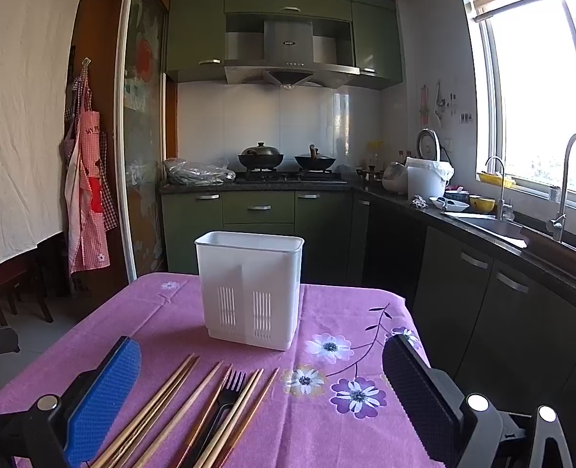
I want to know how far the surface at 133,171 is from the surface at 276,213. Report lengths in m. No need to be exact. 0.9 meters.
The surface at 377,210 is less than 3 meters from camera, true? Yes.
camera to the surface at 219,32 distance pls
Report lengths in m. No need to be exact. 1.7 meters.
